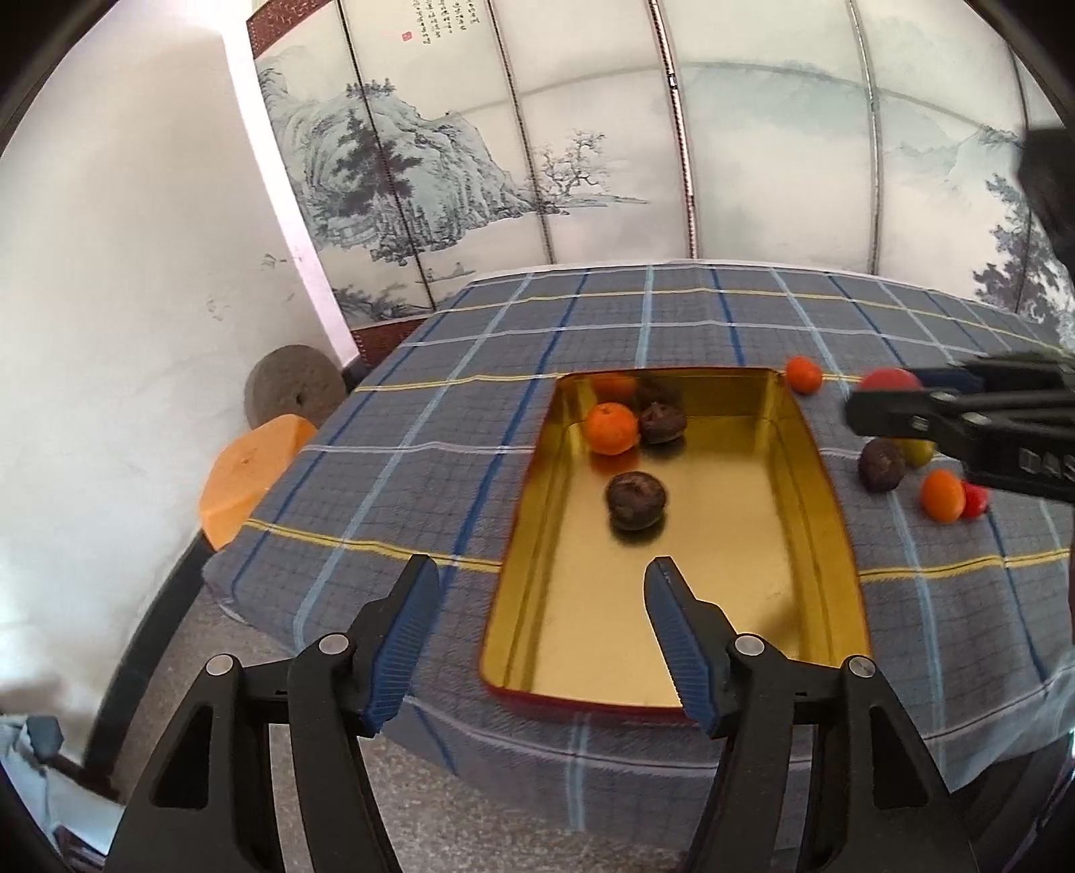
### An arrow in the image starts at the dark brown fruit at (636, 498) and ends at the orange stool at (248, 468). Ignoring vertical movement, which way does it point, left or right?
Left.

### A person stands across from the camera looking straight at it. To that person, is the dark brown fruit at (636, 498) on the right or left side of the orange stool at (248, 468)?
Left.

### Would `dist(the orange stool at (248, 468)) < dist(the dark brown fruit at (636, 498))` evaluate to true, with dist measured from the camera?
No.

